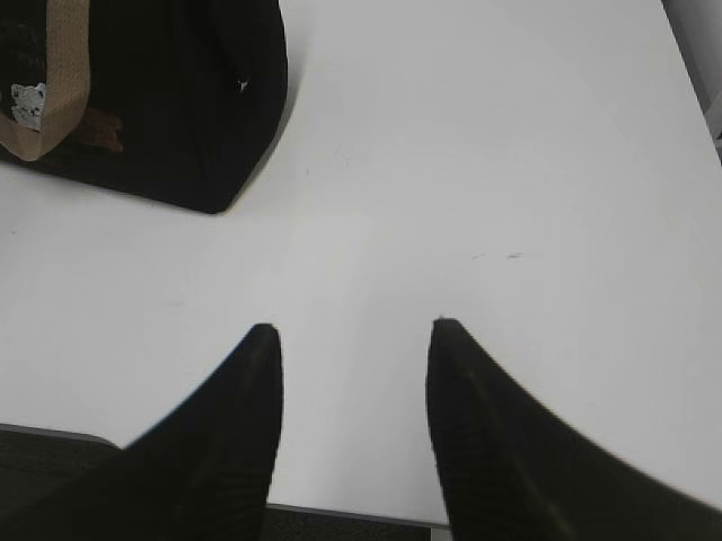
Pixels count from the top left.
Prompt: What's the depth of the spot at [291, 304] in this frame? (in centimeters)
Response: Its depth is about 36.9 centimeters.

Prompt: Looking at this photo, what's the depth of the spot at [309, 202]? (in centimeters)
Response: Its depth is about 41.6 centimeters.

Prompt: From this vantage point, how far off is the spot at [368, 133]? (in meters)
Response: Estimated at 0.455 meters.

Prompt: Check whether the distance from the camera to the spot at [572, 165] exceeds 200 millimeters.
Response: yep

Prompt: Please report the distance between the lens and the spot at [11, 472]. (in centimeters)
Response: The spot at [11, 472] sits about 30.2 centimeters away.

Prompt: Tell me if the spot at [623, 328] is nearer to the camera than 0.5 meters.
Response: yep

